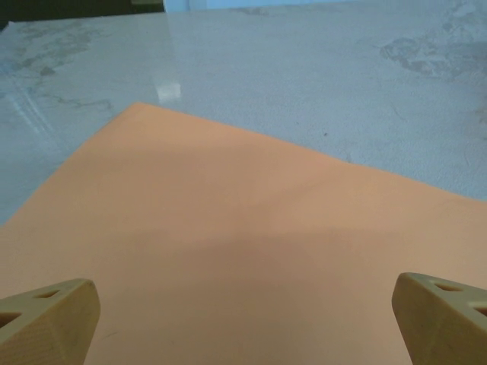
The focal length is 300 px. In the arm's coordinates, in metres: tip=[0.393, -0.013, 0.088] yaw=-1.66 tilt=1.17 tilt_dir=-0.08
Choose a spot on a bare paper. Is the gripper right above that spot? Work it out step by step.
Bare paper: pixel (228, 251)
Spot straight below the gripper: (246, 342)
Error right in the picture: about -0.011 m
Error up in the picture: about 0.050 m
Picture right, in the arm's axes = (cos(yaw), sin(yaw)) = (cos(-1.66), sin(-1.66)) = (-0.089, -0.996)
Picture up, in the arm's axes = (-sin(yaw), cos(yaw)) = (0.996, -0.089)
Move = error right * picture right + error up * picture up = -0.011 * (-0.089, -0.996) + 0.050 * (0.996, -0.089) = (0.051, 0.007) m
Goal = tip + move = (0.393, -0.013) + (0.051, 0.007) = (0.444, -0.006) m
Length of the move = sqrt(0.051^2 + 0.007^2) = 0.051 m
Lined up (within 0.02 m)? 0.051 >= 0.02, so no
